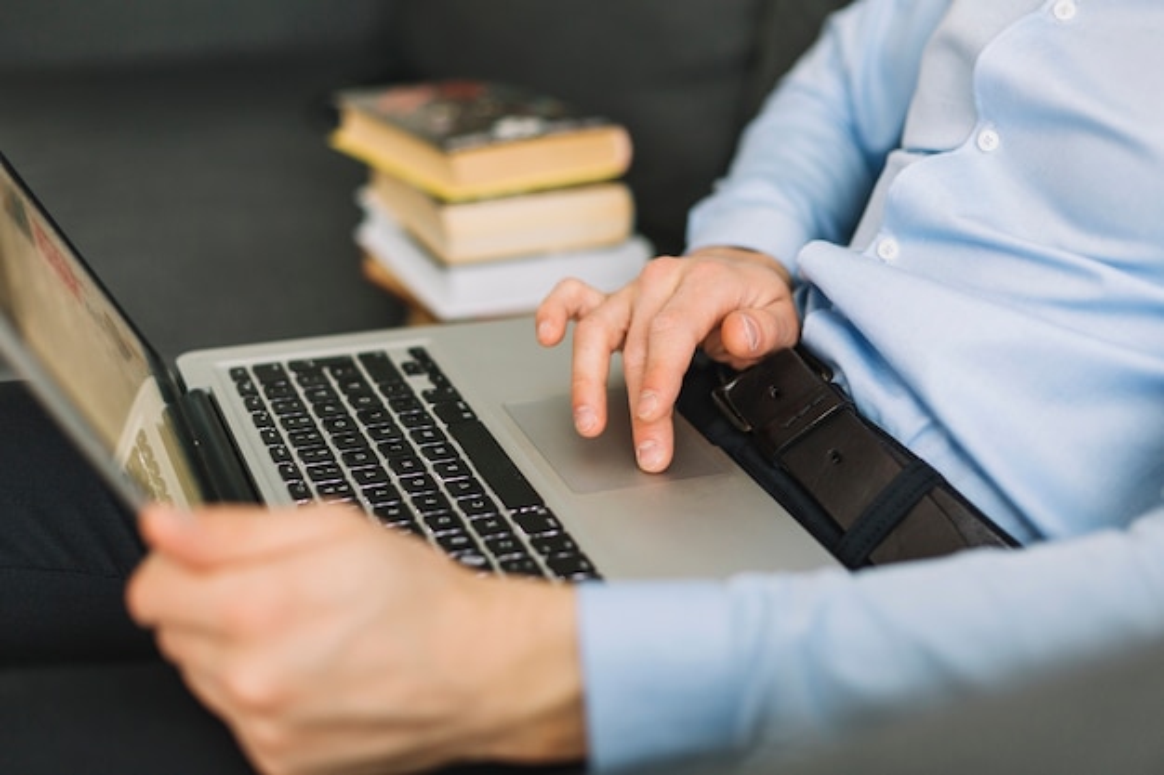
The estimated depth of the laptop keyboard from the camera is ninety-nine centimetres.
From where the picture was taken, the hardcover book located at column 476, row 140 is about one hundred forty centimetres away.
In camera coordinates, the belt buckle has a depth of one hundred one centimetres.
The vector from the laptop keyboard located at column 406, row 459 to the belt buckle located at column 780, row 398 has a length of eighteen centimetres.
Depth comparison of the spot at column 387, row 283 and the spot at column 1107, row 88: the farther is the spot at column 387, row 283.
Seen from the camera, the spot at column 701, row 296 lies at a depth of one hundred three centimetres.
The distance from the spot at column 594, row 541 to the spot at column 701, row 296 is sixteen centimetres.
